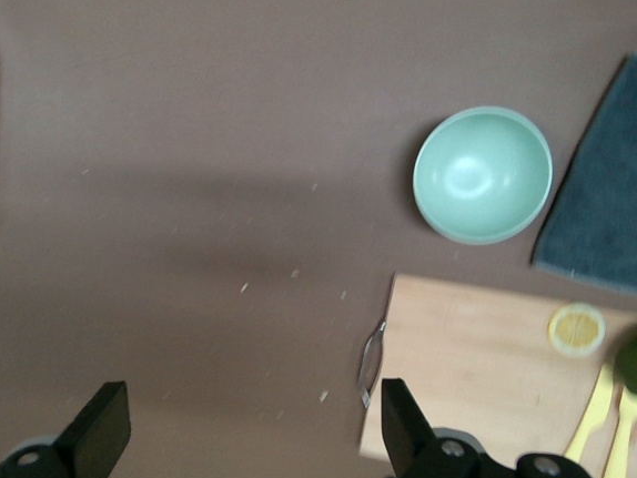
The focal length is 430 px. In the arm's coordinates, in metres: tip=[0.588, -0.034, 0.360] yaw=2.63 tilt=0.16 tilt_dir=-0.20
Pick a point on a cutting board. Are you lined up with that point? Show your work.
Cutting board: pixel (477, 362)
Spot straight below the gripper: (317, 231)
Offset right in the image ~ 0.188 m
Offset up in the image ~ -0.153 m
Image right, in the arm's axes = (cos(yaw), sin(yaw)) = (cos(2.63), sin(2.63)) = (-0.872, 0.490)
Image up, in the arm's axes = (-sin(yaw), cos(yaw)) = (-0.490, -0.872)
Move = offset right * image right + offset up * image up = 0.188 * (-0.872, 0.490) + (-0.153) * (-0.490, -0.872) = (-0.089, 0.226) m
Goal = tip + move = (0.588, -0.034) + (-0.089, 0.226) = (0.499, 0.192) m
Distance to move = sqrt((-0.089)**2 + 0.226**2) = 0.243 m
Lined up (within 0.02 m)? 0.243 >= 0.02, so no
